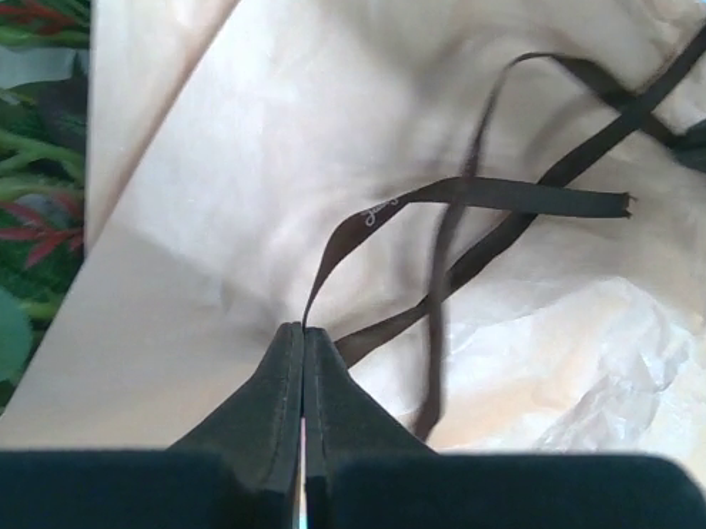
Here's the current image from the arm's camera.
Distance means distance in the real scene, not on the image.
- the spot at pixel (39, 275) to the spot at pixel (310, 435) straight line: 8.7 cm.
- the spot at pixel (441, 121) camera range: 19.2 cm.
- camera proximity the spot at pixel (333, 73) vs the spot at pixel (636, 368): The spot at pixel (333, 73).
- lens-to-spot at pixel (310, 435) distance: 8.6 cm.
- range the spot at pixel (9, 116) to the spot at pixel (636, 368): 21.3 cm.
